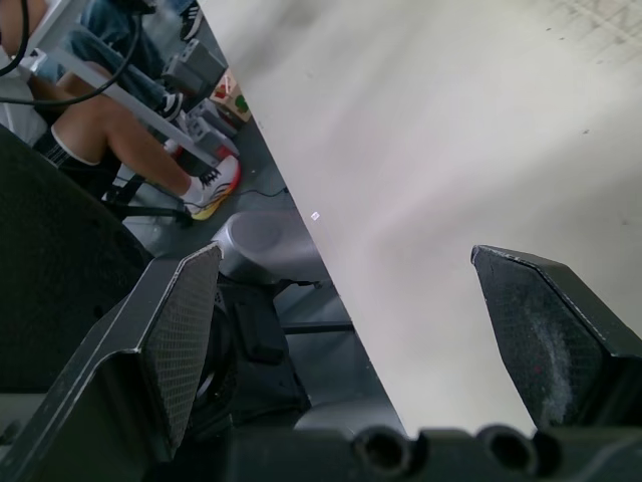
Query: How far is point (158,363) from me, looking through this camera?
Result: 6.4 cm
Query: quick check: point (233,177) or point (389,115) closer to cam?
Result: point (389,115)
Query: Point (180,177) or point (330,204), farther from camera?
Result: point (180,177)
